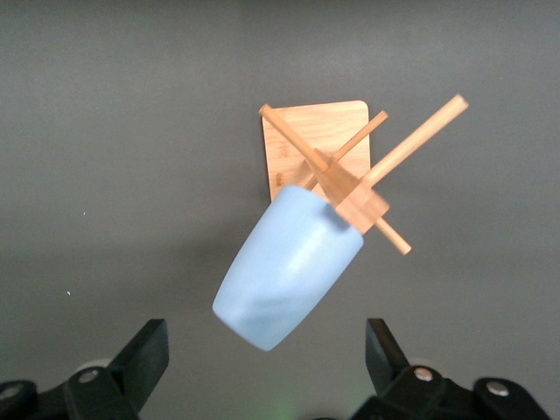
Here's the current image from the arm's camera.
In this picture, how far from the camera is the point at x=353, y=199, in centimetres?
20.7 centimetres
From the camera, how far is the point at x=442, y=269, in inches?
23.1 inches
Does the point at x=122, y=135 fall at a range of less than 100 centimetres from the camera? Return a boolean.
true
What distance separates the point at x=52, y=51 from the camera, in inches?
20.0 inches
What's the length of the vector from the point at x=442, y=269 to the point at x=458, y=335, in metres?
0.136 metres
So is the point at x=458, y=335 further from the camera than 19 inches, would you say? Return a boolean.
true
